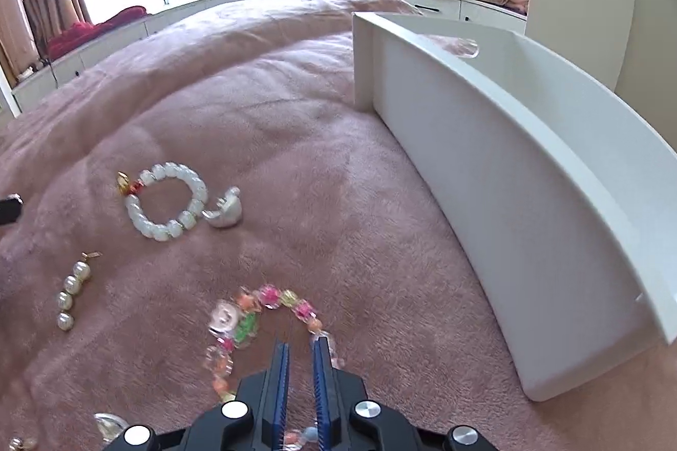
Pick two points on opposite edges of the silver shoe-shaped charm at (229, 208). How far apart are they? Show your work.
Real size ≈ 2.4 cm
Edge pixels: (211, 225), (239, 199)
Size in the image = √((239 − 211)² + (225 − 199)²) = 38 px
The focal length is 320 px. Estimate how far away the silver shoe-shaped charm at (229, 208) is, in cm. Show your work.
Distance = focal length × real size / size in the image = 320 × 2.4 / 38 = 20.2 cm
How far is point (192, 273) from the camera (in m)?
0.17
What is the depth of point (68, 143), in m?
0.26
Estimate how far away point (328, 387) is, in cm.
8.8
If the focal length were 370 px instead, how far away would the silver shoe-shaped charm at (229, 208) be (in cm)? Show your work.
Distance = focal length × real size / size in the image = 370 × 2.4 / 38 = 23.4 cm
